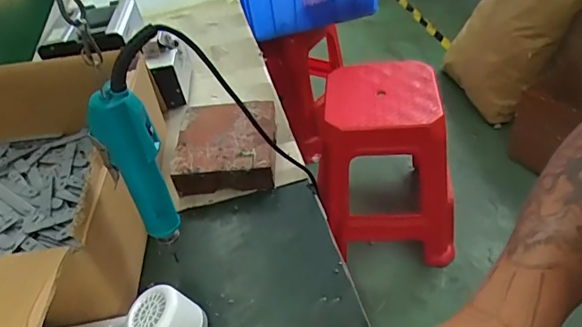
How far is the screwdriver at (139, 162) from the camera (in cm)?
42.6
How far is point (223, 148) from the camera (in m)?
0.62
